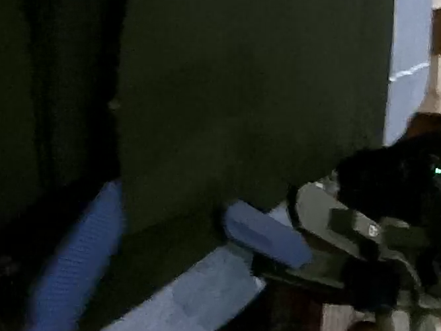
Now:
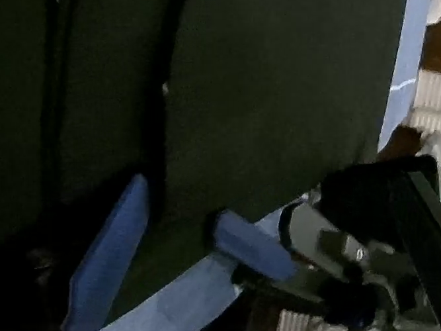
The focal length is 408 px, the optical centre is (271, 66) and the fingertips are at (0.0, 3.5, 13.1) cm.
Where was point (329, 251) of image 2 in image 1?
[341, 229]
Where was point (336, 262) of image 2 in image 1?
[349, 240]
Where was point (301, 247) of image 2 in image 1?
[310, 225]
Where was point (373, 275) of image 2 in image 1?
[389, 250]
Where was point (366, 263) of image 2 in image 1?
[380, 238]
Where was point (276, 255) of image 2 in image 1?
[291, 242]
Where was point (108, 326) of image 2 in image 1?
[114, 321]
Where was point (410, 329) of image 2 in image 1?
[436, 307]
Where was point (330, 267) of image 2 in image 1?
[344, 245]
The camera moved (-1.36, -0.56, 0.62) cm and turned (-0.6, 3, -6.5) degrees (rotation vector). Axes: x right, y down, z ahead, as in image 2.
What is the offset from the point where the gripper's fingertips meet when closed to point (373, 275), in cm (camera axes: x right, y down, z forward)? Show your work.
In image 1: (389, 250)
Lens distortion: too large to triangulate
Depth by eye: about 15.8 cm
Right of the camera: about 4.5 cm
Down from the camera: about 9.1 cm
From the fingertips = (right, down, depth) - fingertips = (4.5, 9.1, 15.8) - (0.0, 3.5, 13.1) = (4.5, 5.6, 2.7) cm
Between the fingers? no
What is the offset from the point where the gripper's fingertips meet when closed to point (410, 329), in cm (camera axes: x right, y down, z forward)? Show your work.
In image 1: (436, 307)
Lens distortion: too large to triangulate
Depth by eye: about 18.1 cm
Right of the camera: about 7.7 cm
Down from the camera: about 14.5 cm
From the fingertips = (right, down, depth) - fingertips = (7.7, 14.5, 18.1) - (0.0, 3.5, 13.1) = (7.7, 11.0, 5.0) cm
Between the fingers? no
